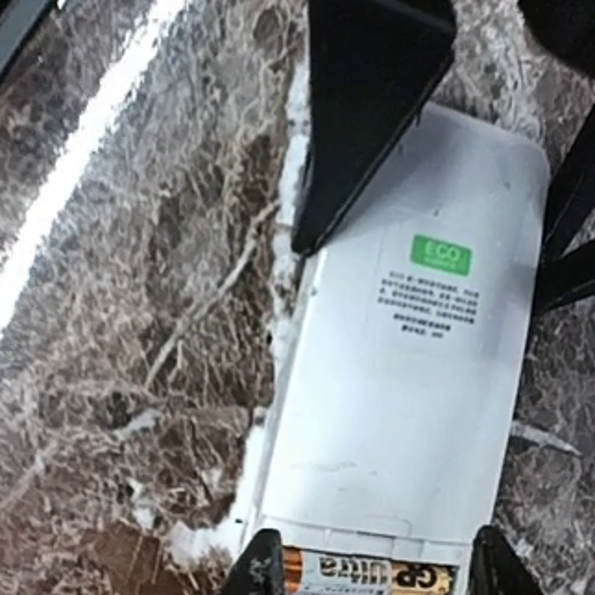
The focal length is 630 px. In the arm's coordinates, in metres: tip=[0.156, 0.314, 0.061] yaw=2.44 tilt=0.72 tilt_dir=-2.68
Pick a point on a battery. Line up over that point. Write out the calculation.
Battery: at (337, 575)
Where the gripper would land: (323, 511)
Offset right in the picture ≈ 0.004 m
Offset up in the picture ≈ -0.015 m
Picture right, in the arm's axes = (cos(yaw), sin(yaw)) = (cos(2.44), sin(2.44)) = (-0.764, 0.645)
Picture up, in the arm's axes = (-sin(yaw), cos(yaw)) = (-0.645, -0.764)
Move = offset right × picture right + offset up × picture up = 0.004 × (-0.764, 0.645) + (-0.015) × (-0.645, -0.764) = (0.007, 0.014) m
Goal = tip + move = (0.156, 0.314) + (0.007, 0.014) = (0.163, 0.328) m
Length of the move = √(0.007² + 0.014²) = 0.016 m
Lined up to begin with (within 0.02 m)? 0.016 < 0.02, so yes
